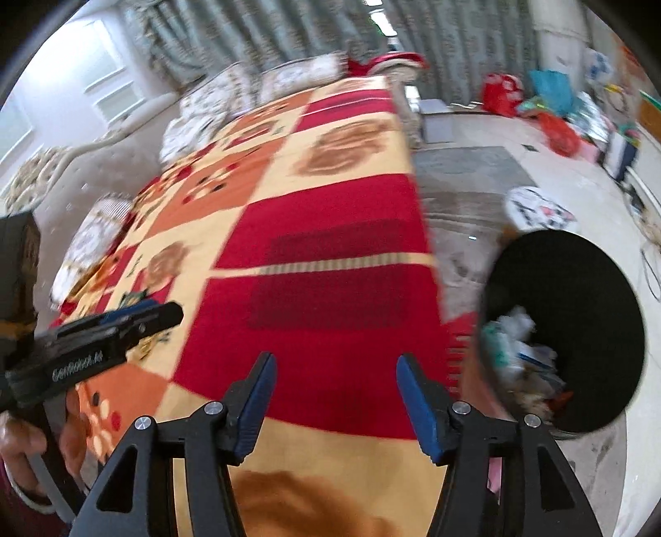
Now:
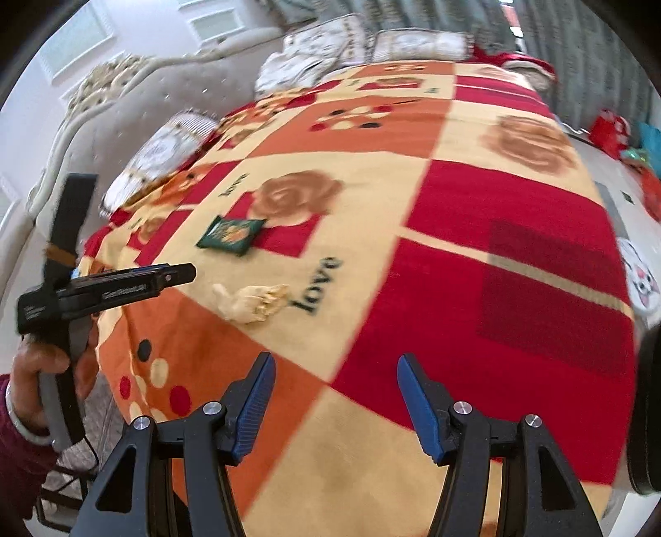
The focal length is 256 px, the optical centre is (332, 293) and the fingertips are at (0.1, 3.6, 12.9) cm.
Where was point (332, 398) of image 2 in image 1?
[172, 389]
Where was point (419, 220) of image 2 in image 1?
[222, 260]
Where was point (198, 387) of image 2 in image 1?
[125, 408]
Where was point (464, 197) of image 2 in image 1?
[259, 228]
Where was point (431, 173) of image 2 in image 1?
[242, 218]
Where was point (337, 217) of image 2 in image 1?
[183, 275]
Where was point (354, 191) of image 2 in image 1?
[195, 250]
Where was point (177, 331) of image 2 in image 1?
[110, 377]
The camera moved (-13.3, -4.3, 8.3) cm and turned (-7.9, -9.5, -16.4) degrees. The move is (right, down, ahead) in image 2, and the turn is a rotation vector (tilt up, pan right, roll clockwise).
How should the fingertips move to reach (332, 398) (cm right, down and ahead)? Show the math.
Same point in image 1: (172, 389)
Lens distortion: too large to triangulate
Depth by eye ≈ 15.0 cm
Right of the camera ≈ 0.0 cm
Down from the camera ≈ 6.5 cm
From the fingertips = (right, down, depth) − fingertips = (0.0, 6.5, 15.0) − (0.1, 3.6, 12.9) = (-0.1, 2.9, 2.1) cm
Would closing now pinch that exact spot? no
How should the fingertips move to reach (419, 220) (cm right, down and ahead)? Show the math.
Same point in image 1: (222, 260)
Lens distortion: too large to triangulate
Depth by eye ≈ 20.3 cm
Right of the camera ≈ 7.5 cm
Down from the camera ≈ -6.3 cm
From the fingertips = (right, down, depth) − fingertips = (7.5, -6.3, 20.3) − (0.1, 3.6, 12.9) = (7.4, -9.9, 7.4) cm
Would closing now pinch that exact spot? no
